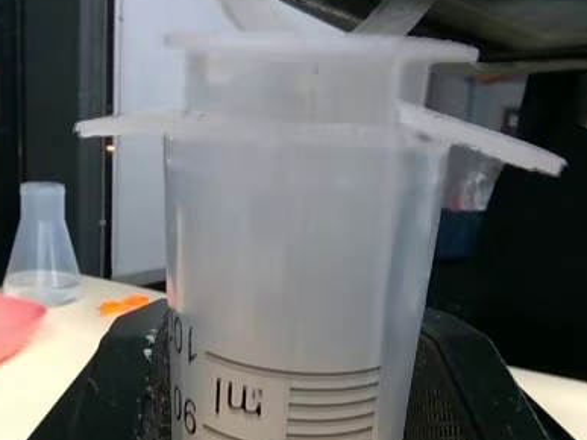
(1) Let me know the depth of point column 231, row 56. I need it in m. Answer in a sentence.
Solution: From the lens, point column 231, row 56 is about 0.071 meters away.
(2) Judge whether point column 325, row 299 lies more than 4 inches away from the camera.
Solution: No
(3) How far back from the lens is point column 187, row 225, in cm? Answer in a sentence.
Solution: Point column 187, row 225 appears at a camera distance of 7.4 centimeters.
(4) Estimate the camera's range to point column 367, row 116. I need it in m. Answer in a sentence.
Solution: The distance from the camera to point column 367, row 116 is 0.071 meters.
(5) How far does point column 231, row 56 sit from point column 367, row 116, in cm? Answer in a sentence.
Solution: A straight line from point column 367, row 116 to point column 231, row 56 would be 1.7 centimeters long.
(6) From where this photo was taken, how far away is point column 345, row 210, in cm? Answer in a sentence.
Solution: From the viewpoint of this photo, point column 345, row 210 is 7.0 centimeters away.
